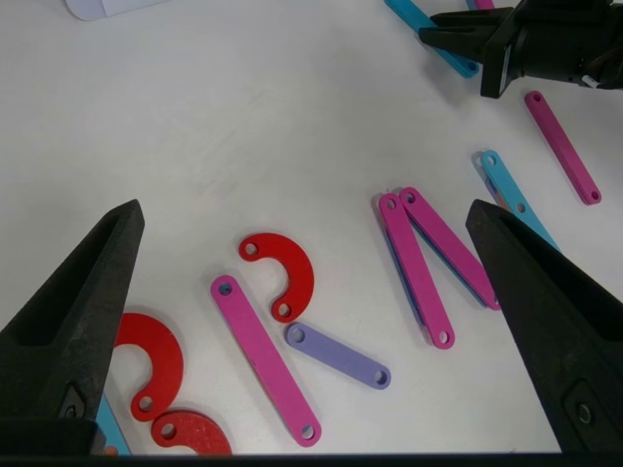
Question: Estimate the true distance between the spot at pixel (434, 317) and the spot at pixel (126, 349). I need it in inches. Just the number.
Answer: 9.0

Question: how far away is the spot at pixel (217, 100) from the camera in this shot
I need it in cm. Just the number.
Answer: 32.9

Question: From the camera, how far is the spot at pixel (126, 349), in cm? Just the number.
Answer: 26.4

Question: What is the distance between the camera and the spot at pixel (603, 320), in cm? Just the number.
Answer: 8.8

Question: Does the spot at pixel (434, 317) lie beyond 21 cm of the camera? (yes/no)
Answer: Yes

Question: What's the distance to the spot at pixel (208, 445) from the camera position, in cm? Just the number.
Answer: 26.3

